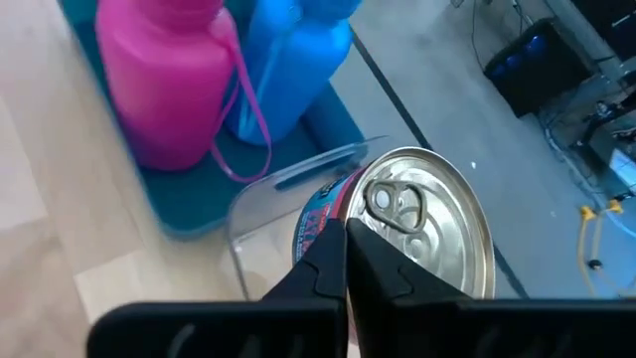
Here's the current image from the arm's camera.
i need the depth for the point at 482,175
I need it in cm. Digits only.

195.6

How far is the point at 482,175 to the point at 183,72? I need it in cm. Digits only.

208.6

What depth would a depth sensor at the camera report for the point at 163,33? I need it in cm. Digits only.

16.5

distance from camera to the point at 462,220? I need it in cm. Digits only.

14.0

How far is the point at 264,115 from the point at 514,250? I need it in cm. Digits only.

198.3

